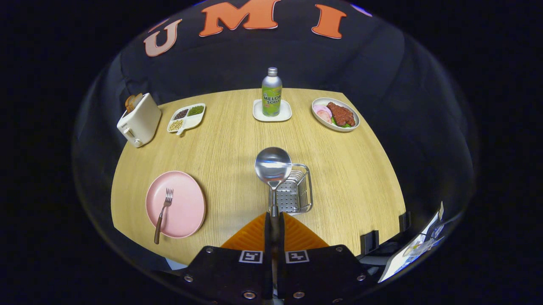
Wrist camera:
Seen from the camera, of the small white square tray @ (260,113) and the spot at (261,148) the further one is the small white square tray @ (260,113).
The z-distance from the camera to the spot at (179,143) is 39.9 centimetres.
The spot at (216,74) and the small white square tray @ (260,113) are 40.2 centimetres apart.
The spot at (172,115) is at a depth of 45.7 centimetres.
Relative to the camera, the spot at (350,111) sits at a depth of 47.0 centimetres.
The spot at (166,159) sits 35.9 centimetres from the camera.
